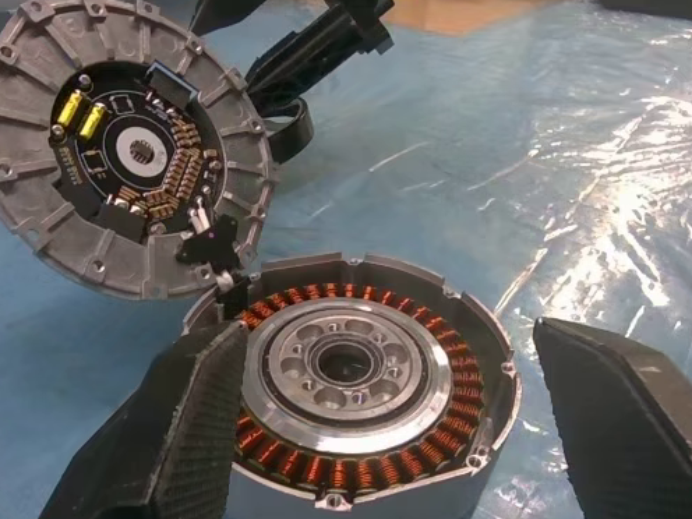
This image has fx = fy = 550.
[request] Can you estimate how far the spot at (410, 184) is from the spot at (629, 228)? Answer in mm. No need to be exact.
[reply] Just about 114 mm.
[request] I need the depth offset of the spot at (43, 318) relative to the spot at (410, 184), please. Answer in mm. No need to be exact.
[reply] Depth difference is -106 mm.
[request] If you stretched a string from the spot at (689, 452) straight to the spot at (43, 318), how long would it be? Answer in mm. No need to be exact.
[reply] The distance is about 204 mm.
